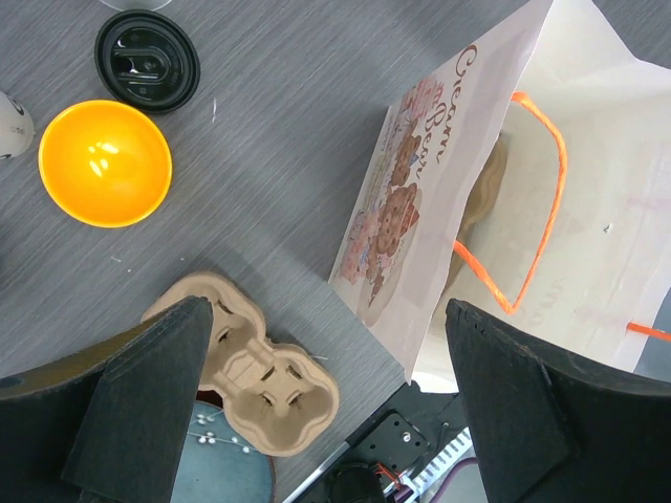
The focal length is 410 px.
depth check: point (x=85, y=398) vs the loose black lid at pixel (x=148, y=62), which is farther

The loose black lid at pixel (x=148, y=62)

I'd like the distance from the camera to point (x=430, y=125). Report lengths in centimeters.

Roughly 29.6 centimeters

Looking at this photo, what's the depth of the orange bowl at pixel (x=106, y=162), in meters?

Roughly 0.391 meters

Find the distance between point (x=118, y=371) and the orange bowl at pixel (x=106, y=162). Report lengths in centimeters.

Roughly 37.0 centimeters

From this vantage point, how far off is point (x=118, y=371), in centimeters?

Roughly 8.5 centimeters

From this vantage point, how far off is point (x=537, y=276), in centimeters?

Roughly 32.1 centimeters

